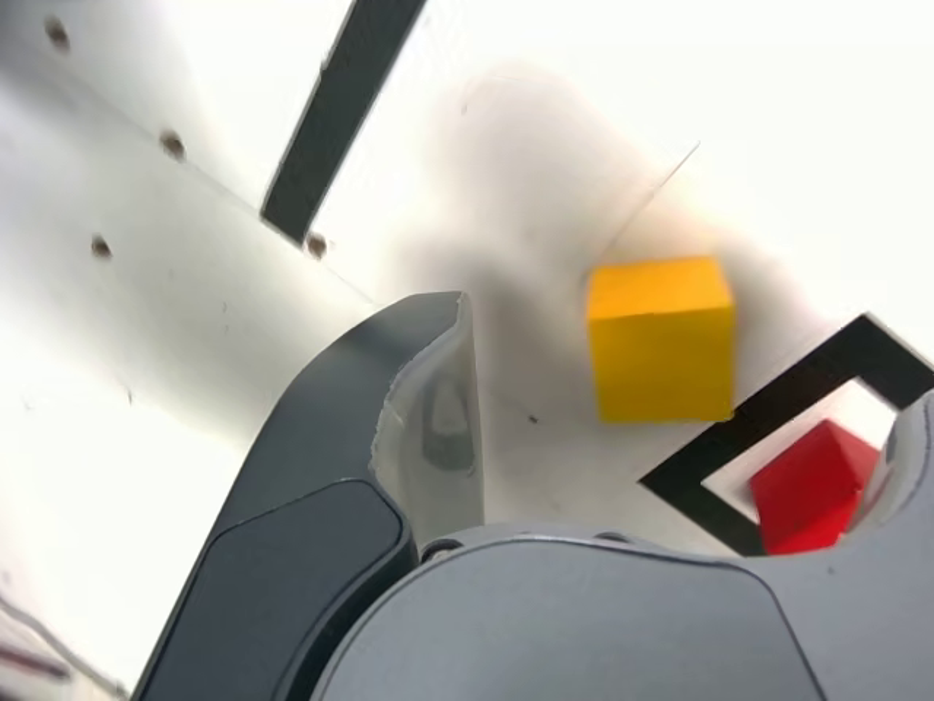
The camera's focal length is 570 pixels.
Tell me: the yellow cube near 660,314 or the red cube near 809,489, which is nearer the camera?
the yellow cube

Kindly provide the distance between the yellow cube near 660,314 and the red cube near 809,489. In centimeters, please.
9.3 cm

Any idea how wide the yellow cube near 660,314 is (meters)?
0.039 m

